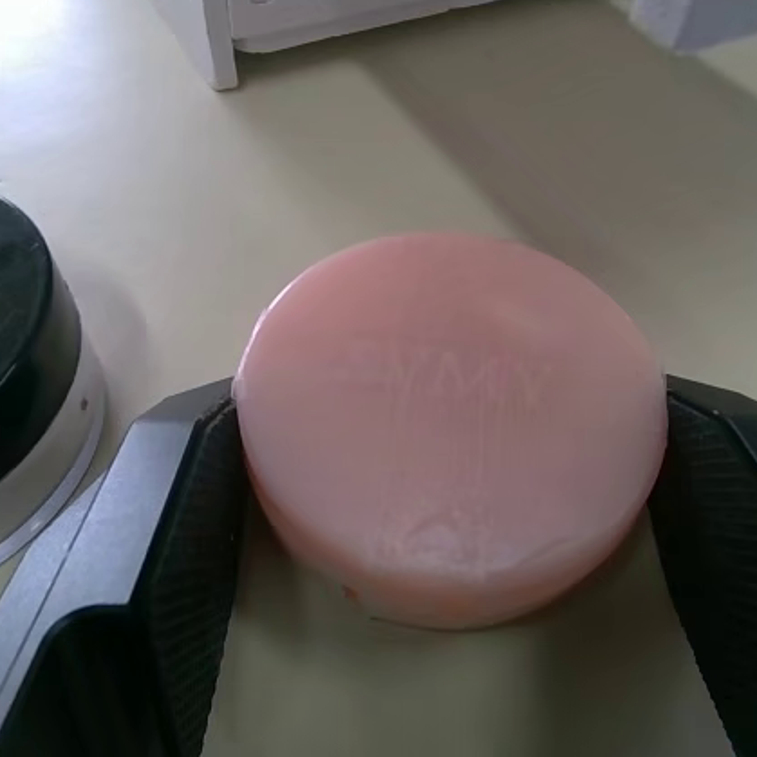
From where the picture was taken, the pale-pink makeup sponge at x=452, y=403 is about 9 centimeters away.
In reality, the pale-pink makeup sponge at x=452, y=403 is 5 centimeters wide.
